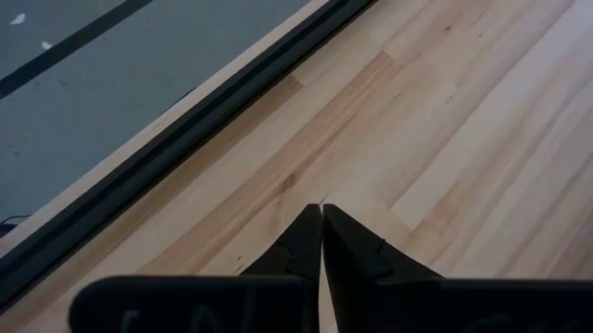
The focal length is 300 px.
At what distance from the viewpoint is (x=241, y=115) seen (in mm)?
238

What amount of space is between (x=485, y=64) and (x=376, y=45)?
10.0 centimetres

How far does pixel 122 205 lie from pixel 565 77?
38.2 cm

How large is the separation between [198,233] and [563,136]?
0.999 ft

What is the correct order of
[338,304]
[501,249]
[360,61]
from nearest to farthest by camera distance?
1. [338,304]
2. [501,249]
3. [360,61]

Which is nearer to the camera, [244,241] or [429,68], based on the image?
[244,241]

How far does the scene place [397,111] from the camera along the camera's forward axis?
24.7cm

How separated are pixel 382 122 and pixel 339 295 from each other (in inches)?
7.35

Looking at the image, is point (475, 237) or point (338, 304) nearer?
point (338, 304)

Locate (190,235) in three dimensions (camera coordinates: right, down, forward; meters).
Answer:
(-0.076, 0.046, 0.209)

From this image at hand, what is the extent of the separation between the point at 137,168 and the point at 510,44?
33.3 centimetres

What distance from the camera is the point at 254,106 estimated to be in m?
0.24

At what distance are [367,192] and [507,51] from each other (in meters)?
0.19

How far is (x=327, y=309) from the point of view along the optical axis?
7.90 inches

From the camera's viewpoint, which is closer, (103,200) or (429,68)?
(103,200)

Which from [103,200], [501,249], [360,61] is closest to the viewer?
[103,200]

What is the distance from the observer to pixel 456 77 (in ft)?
0.85

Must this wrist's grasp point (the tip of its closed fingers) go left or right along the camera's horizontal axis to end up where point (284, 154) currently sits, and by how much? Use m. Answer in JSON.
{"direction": "left", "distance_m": 0.021}

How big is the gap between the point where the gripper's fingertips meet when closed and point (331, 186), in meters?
0.12

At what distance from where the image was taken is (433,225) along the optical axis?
0.22 metres

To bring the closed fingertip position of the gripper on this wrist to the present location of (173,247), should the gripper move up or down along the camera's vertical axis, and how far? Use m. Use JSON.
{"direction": "down", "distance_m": 0.035}

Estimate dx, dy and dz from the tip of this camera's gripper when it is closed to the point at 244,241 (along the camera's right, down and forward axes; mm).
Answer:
(-48, 32, 100)

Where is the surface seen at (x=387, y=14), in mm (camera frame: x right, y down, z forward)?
(83, -144, 276)

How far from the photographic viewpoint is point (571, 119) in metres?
0.25

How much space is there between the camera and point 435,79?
0.26 metres

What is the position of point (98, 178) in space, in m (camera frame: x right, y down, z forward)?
(-0.141, 0.007, 0.210)

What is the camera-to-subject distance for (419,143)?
239 mm
